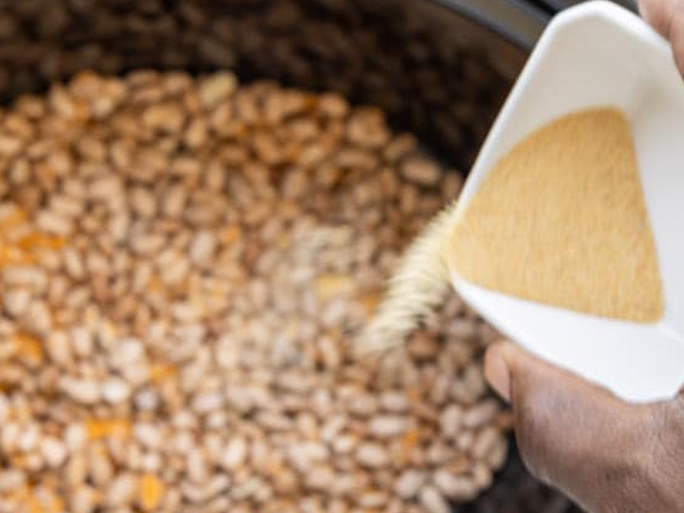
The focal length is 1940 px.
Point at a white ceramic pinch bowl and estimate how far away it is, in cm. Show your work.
Position in the image: (669, 188)
Endpoints: (596, 0), (645, 399)
Apparent span = √((645 - 596)² + (399 - 0)²) = 402 px
Physical span ≈ 9.3 cm
Depth = focal length × physical span / apparent span = 1940 × 9.3 / 402 = 44.9 cm
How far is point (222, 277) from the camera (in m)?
0.553
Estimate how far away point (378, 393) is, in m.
0.552
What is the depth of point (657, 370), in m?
0.454
